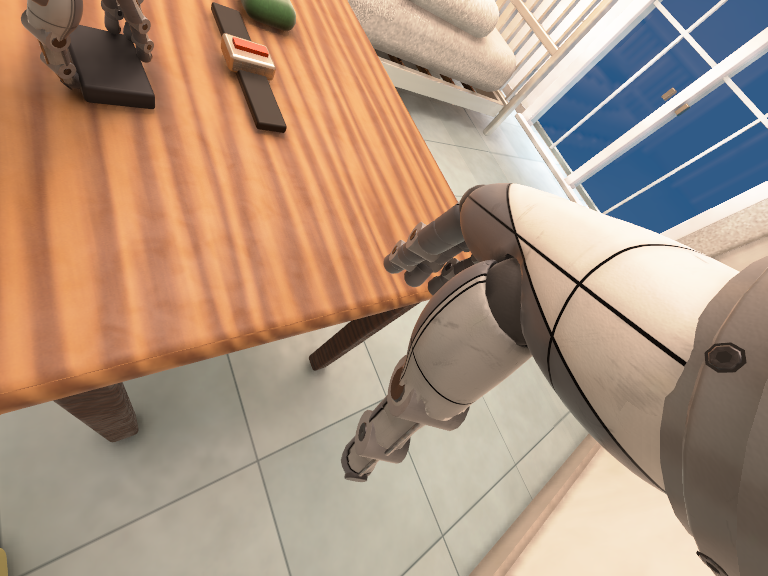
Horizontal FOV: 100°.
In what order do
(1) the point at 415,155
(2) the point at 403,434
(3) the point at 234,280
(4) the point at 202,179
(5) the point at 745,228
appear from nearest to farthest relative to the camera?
(2) the point at 403,434, (3) the point at 234,280, (4) the point at 202,179, (1) the point at 415,155, (5) the point at 745,228

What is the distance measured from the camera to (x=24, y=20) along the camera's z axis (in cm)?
27.8

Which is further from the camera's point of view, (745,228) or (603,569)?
(745,228)

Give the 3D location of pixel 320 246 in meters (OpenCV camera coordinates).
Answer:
(-0.085, -0.055, 0.430)

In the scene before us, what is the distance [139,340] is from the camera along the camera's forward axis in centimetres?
28.1

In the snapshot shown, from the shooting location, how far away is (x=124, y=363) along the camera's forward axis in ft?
0.889

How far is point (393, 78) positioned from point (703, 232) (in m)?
2.884

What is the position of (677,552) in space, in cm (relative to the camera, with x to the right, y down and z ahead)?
(81.8, 73.7, 89.9)

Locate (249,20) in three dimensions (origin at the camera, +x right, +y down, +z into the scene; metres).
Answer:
(-0.239, -0.475, 0.572)

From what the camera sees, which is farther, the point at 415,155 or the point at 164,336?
the point at 415,155

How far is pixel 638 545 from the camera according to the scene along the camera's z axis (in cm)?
97.8

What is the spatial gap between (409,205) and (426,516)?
1110 millimetres

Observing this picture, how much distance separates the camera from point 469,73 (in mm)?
2363

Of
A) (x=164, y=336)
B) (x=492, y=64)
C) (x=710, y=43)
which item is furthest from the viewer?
(x=710, y=43)

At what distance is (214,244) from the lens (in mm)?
355

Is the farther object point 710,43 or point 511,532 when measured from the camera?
point 710,43

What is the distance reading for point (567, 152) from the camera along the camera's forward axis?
3.772m

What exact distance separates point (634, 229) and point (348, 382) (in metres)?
1.210

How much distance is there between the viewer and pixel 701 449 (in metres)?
0.041

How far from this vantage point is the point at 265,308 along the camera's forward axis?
0.353 metres

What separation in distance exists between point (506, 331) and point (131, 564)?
1.088 m

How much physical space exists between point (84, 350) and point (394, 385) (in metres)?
0.284

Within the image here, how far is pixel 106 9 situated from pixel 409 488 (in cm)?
135.5
